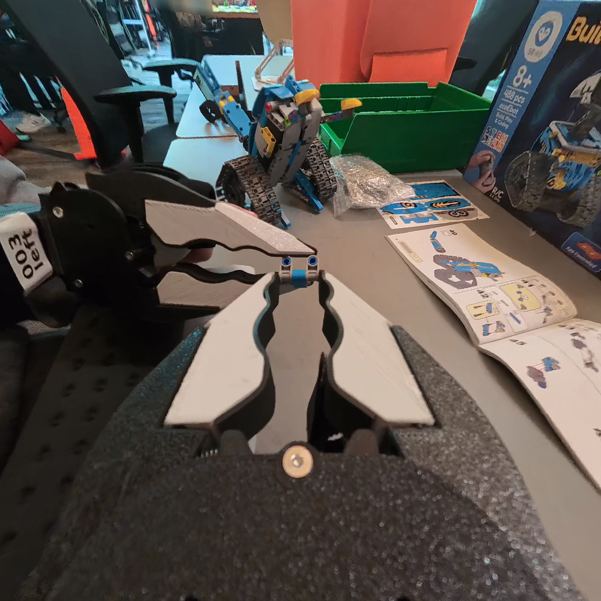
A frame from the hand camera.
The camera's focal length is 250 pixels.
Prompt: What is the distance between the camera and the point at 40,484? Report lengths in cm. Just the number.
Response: 15.6

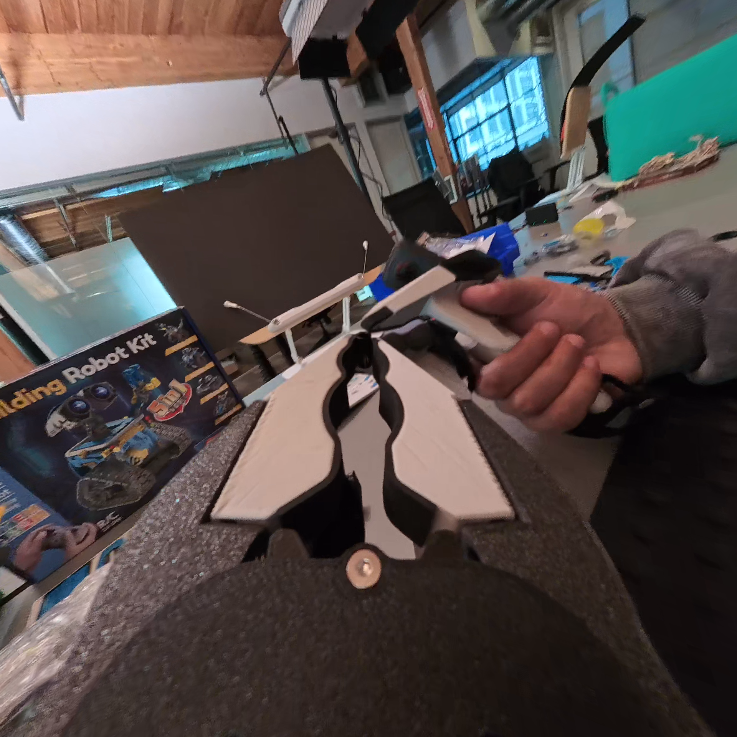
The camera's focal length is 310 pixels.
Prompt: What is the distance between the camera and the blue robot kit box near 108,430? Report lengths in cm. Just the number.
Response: 41.2

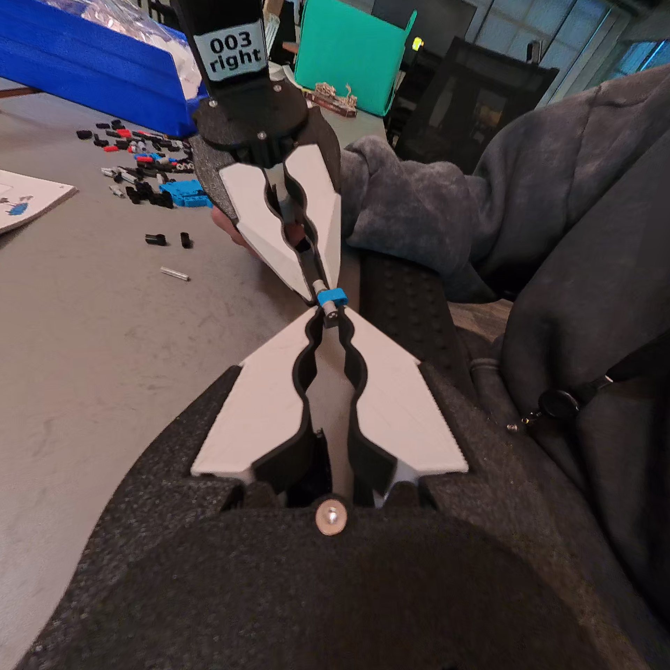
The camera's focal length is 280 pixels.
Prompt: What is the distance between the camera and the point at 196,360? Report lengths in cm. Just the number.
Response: 19.8

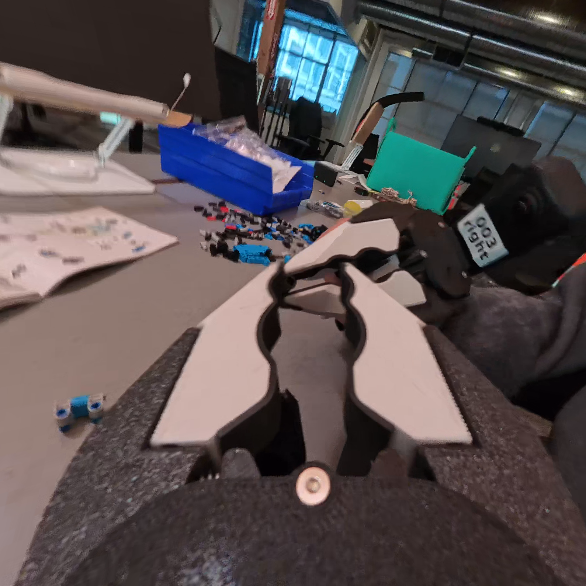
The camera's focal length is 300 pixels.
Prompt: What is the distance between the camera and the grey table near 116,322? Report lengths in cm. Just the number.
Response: 27.6

